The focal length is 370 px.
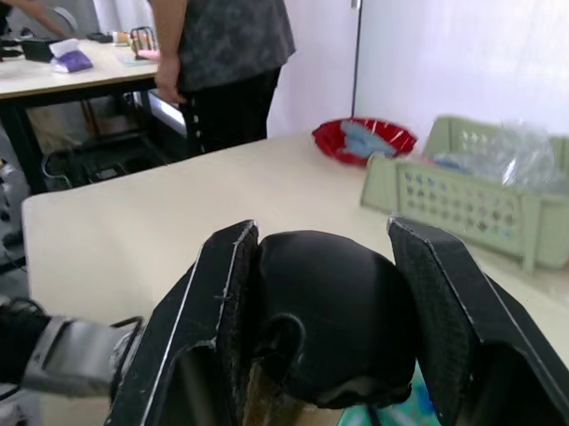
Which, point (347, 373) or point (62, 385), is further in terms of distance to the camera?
point (62, 385)

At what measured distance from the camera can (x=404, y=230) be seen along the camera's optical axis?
8.3cm

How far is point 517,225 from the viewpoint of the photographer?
0.48m

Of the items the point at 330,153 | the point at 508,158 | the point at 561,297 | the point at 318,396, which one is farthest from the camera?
the point at 330,153

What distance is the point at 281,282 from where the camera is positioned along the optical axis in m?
0.08

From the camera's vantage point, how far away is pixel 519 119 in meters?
0.70

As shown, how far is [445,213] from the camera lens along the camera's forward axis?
21.46 inches

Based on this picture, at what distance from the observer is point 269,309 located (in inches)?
2.84

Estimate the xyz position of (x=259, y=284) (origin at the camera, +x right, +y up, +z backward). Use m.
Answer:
(-0.005, -0.015, -0.078)

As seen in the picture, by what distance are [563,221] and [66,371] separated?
0.56m

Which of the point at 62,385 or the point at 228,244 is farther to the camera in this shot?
the point at 62,385

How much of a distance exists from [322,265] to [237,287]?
1.9 cm

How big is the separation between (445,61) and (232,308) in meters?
0.90

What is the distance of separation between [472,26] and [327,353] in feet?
2.87

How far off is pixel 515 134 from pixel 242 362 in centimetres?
67.2

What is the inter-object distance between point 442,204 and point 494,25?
0.43 metres

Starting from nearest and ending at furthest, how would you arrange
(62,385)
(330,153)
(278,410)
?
(278,410) → (62,385) → (330,153)

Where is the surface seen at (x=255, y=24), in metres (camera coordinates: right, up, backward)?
(-0.076, 0.486, -0.932)

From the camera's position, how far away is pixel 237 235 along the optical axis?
0.08m

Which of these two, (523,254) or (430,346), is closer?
(430,346)

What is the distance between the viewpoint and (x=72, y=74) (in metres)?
1.38

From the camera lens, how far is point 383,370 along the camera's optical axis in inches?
2.59

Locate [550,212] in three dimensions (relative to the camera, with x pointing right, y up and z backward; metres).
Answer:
(0.331, 0.001, -0.448)
